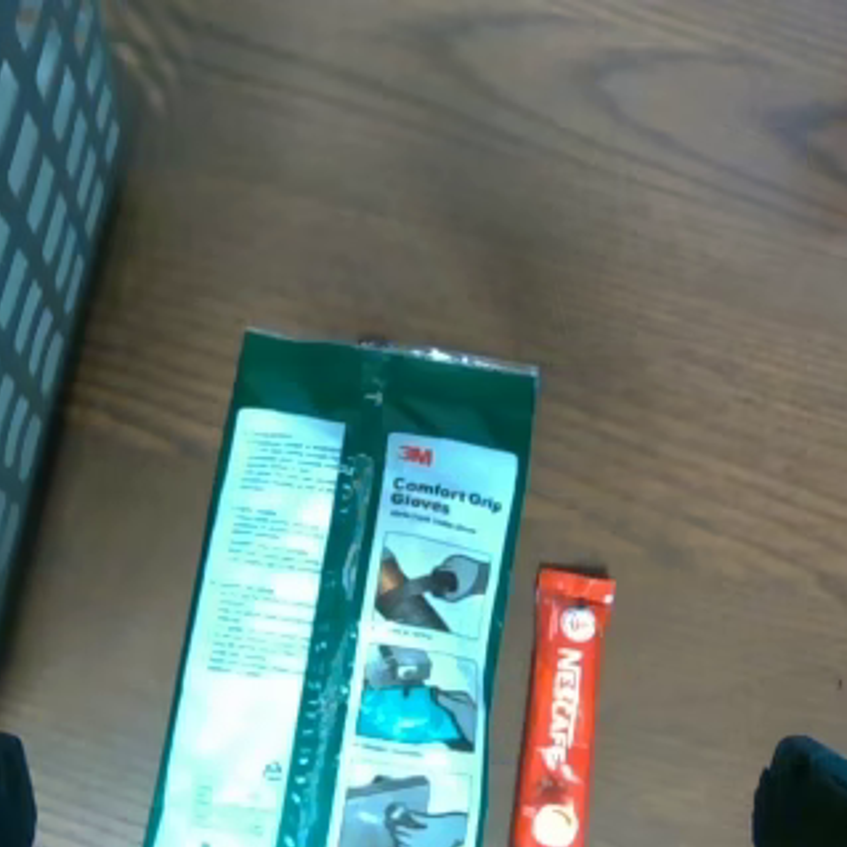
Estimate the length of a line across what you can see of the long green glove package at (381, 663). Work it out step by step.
Real size ≈ 13.0 cm
Edges: (186, 641), (490, 676)
Size in pixels = √((490 - 186)² + (676 - 641)²) = 306 px
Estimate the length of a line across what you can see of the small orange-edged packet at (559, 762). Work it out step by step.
Real size ≈ 2.9 cm
Edges: (522, 759), (591, 766)
Size in pixels = √((591 - 522)² + (766 - 759)²) = 69 px
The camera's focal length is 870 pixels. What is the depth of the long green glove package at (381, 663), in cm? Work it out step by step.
Depth = focal length · real size / size in pixels = 870 · 13.0 / 306 = 37.0 cm
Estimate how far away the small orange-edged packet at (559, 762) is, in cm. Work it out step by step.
Depth = focal length · real size / size in pixels = 870 · 2.9 / 69 = 36.6 cm
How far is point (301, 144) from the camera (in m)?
0.44
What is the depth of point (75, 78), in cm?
30.3
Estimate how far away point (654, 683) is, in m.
0.38
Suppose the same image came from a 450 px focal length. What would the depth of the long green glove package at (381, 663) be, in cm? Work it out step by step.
Depth = focal length · real size / size in pixels = 450 · 13.0 / 306 = 19.1 cm
